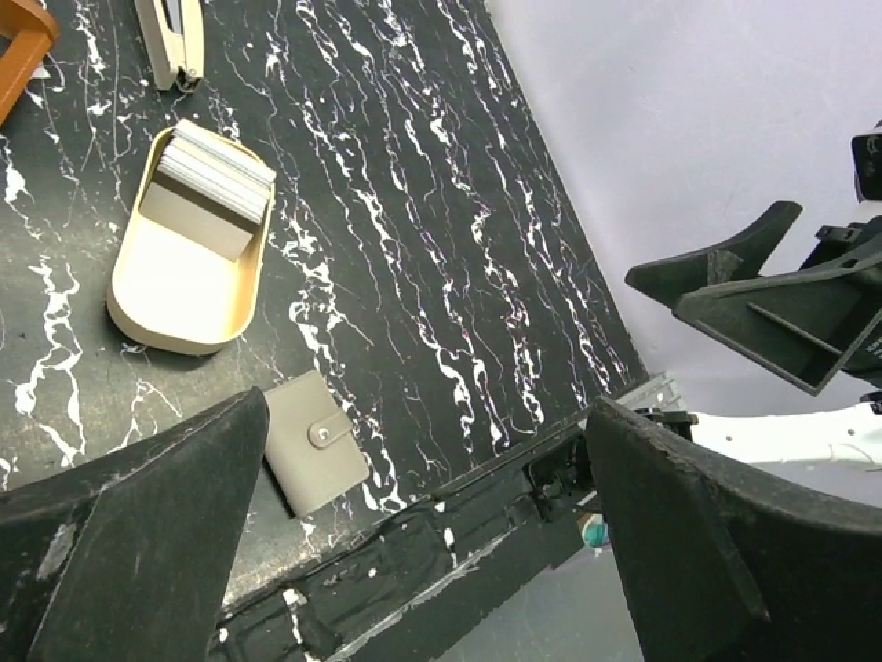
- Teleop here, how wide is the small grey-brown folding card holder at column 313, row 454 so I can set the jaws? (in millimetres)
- I'd say 75 mm.
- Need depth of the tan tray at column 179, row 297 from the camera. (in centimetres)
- Maybe 44 cm.
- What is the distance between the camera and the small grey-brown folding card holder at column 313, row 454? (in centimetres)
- Close to 45 cm.
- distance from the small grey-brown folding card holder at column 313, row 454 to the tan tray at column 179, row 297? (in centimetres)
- Close to 17 cm.
